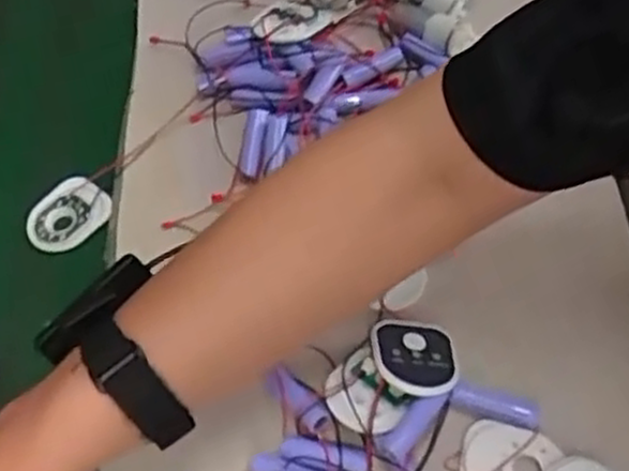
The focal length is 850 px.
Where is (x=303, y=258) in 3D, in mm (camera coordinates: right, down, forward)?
(-5, 11, 400)

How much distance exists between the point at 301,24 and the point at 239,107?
3.03 inches

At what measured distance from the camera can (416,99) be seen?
0.402m

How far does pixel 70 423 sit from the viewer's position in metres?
0.388

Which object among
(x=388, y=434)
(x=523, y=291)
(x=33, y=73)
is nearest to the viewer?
(x=388, y=434)

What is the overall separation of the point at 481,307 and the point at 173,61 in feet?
1.000

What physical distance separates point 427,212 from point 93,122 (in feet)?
2.886

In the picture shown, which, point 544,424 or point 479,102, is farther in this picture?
point 544,424

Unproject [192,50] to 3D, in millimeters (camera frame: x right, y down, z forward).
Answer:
(-94, -142, 648)

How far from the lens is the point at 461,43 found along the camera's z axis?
63.4 centimetres

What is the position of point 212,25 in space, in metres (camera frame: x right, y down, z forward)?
(-0.078, -0.162, 0.648)

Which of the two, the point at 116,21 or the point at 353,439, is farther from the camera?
the point at 116,21

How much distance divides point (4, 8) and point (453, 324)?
765 millimetres

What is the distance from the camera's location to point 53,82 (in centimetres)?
112.7

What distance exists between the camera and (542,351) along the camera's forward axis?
0.499 meters

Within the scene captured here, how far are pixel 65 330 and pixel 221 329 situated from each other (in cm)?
9.1

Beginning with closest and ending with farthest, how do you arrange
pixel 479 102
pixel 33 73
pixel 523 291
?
pixel 479 102 < pixel 523 291 < pixel 33 73

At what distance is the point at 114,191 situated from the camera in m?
0.599

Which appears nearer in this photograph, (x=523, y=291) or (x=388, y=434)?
(x=388, y=434)

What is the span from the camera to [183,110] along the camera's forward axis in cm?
61.8

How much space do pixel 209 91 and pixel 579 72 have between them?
1.081ft

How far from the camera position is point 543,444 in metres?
0.468

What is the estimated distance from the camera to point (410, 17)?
0.640 m
